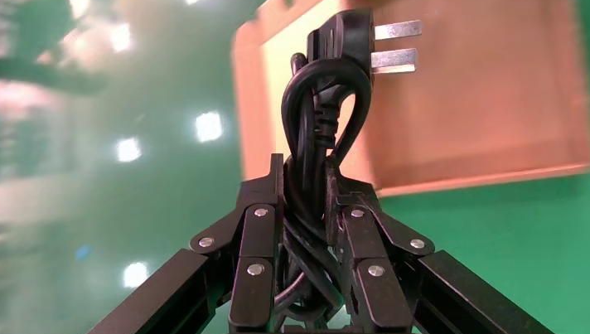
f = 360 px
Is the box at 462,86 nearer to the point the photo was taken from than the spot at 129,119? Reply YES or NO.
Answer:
YES
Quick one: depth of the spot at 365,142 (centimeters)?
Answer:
39.0 cm
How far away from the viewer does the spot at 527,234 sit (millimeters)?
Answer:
342 mm
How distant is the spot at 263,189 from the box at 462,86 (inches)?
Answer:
11.9 in
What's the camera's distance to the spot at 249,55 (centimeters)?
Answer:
50.8 cm
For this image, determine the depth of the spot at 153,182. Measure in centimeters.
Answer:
63.2 cm
